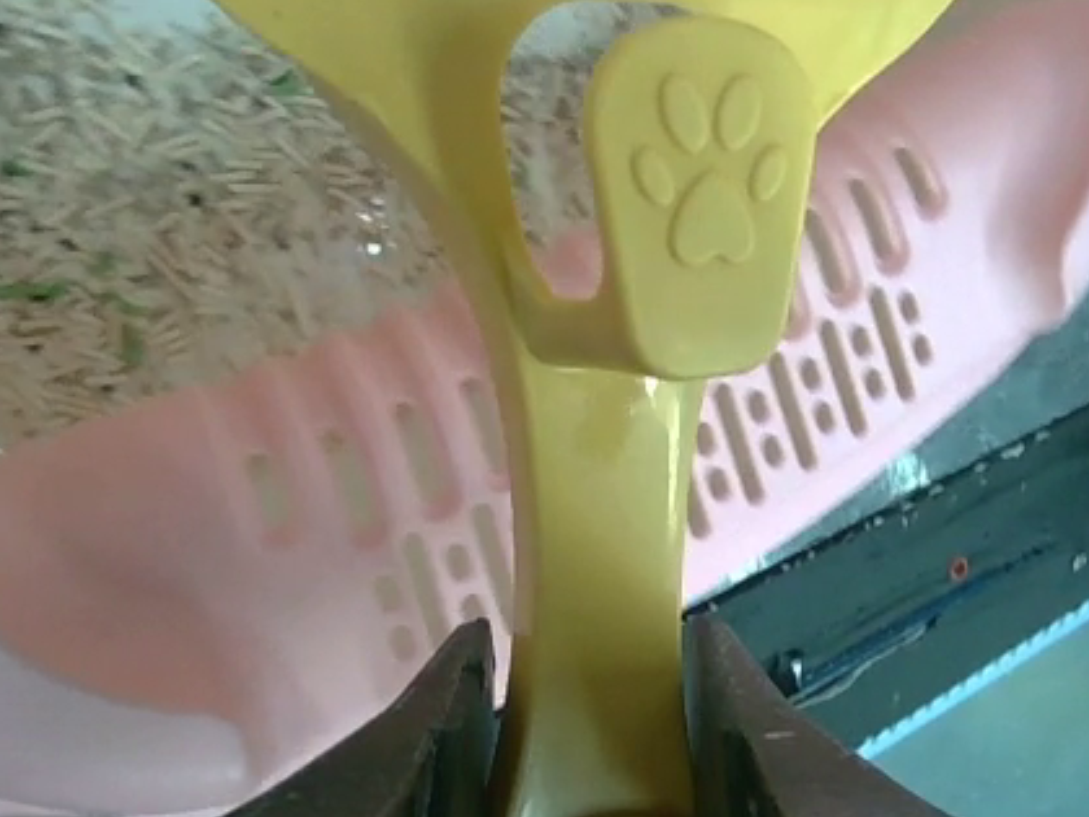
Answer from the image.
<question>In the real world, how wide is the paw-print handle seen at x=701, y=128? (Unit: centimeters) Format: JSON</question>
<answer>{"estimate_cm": 1.9}</answer>
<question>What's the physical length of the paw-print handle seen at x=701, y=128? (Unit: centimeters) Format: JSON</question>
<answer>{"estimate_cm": 3.0}</answer>
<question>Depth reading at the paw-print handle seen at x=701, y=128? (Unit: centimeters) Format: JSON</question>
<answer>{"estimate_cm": 8.5}</answer>
